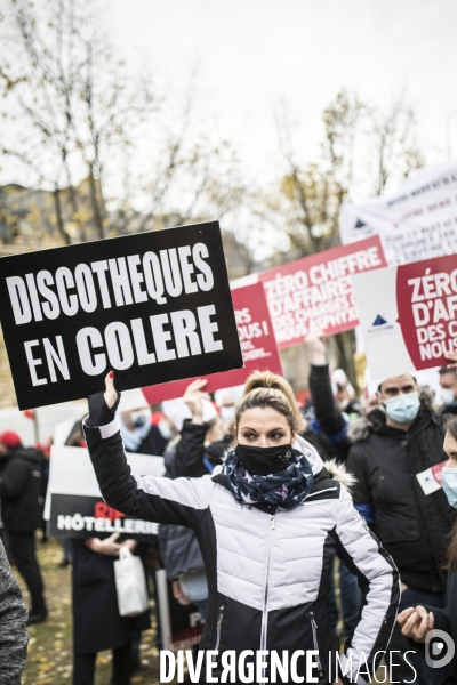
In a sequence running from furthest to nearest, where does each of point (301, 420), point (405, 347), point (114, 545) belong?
1. point (114, 545)
2. point (405, 347)
3. point (301, 420)

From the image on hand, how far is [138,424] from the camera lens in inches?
228

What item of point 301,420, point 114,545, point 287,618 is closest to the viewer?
point 287,618

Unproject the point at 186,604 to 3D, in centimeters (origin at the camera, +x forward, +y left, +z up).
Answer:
(420, 31, -197)

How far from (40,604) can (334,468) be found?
5.18 meters

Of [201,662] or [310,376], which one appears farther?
[310,376]

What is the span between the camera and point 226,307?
109 inches

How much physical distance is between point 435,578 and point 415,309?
156 cm

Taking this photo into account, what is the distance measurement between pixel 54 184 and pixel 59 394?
346 inches

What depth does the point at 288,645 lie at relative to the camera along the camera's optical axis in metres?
2.20

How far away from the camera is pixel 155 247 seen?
2727 mm

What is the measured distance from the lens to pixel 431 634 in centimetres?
229

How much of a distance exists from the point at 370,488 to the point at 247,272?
17.9 m

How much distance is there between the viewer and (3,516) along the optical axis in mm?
6707

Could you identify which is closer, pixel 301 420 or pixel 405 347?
pixel 301 420

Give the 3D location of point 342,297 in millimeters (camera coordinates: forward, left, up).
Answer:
(4633, -943, 374)

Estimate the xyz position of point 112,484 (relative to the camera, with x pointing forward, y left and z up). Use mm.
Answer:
(2426, 504, -618)

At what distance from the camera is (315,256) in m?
4.73

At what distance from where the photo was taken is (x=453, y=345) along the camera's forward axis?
344cm

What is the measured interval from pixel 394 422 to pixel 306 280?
5.76 feet

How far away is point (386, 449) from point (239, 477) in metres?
1.32

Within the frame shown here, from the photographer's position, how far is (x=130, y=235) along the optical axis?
2.68 meters
